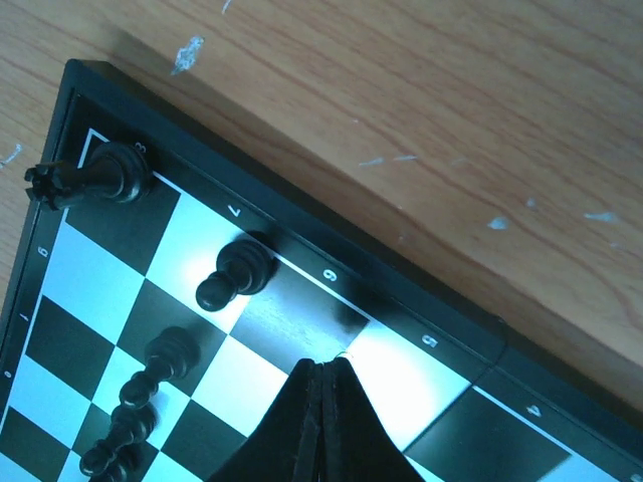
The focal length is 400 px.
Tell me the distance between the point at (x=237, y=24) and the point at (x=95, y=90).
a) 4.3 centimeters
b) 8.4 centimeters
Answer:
a
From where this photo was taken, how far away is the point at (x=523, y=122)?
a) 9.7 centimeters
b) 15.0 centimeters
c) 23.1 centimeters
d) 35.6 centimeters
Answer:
a
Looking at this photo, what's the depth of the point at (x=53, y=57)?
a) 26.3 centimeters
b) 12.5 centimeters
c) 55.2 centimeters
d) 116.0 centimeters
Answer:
b
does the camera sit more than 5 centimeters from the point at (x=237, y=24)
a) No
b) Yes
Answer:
b
